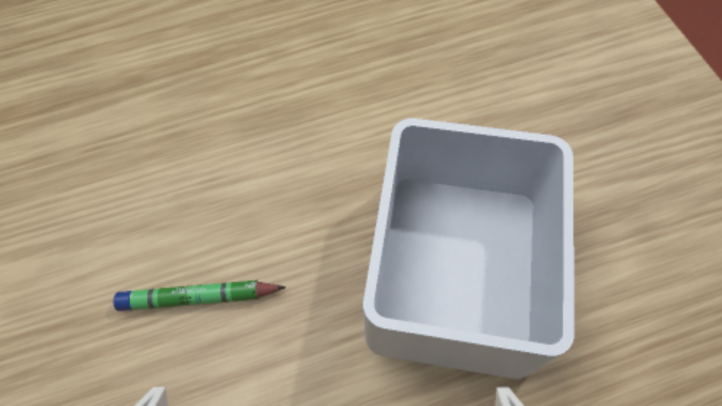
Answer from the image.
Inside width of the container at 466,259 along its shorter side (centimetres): 10.4 centimetres
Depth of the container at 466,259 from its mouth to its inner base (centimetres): 7.4 centimetres
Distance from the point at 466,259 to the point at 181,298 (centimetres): 20.4 centimetres
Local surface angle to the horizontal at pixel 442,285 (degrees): 0 deg
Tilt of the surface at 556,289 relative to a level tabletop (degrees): 89 deg
